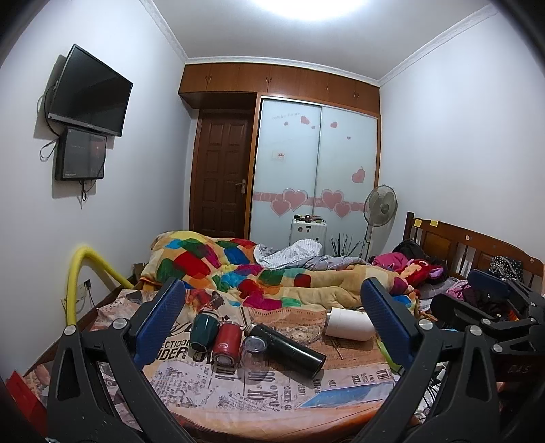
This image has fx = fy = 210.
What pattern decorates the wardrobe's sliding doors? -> The pale doors are decorated with pink hearts.
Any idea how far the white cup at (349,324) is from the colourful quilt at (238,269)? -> 0.722 metres.
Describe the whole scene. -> A robot gripper with dark blue fingers reaches toward a surface with a printed covering, where several cylindrical containers lie or stand. Behind it is a bed-like area heaped with colourful patchwork fabric, with a fan, a wooden door and a tall wardrobe further back. Two dark screens hang on the white wall at the left.
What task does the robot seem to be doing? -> Picking up cups or bottles
